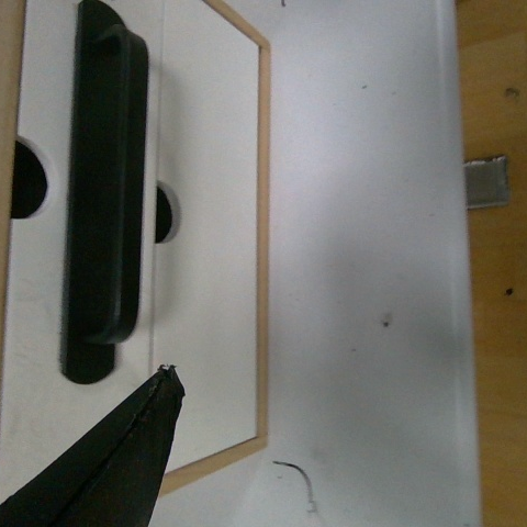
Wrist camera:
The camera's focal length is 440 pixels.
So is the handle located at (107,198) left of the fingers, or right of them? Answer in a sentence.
The side of the gripper that the handle located at (107,198) is on is the left.
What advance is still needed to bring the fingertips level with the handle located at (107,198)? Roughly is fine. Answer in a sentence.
The forward offset of the handle located at (107,198) from the gripper's fingertips along the gripper's axis is 0.13 m.
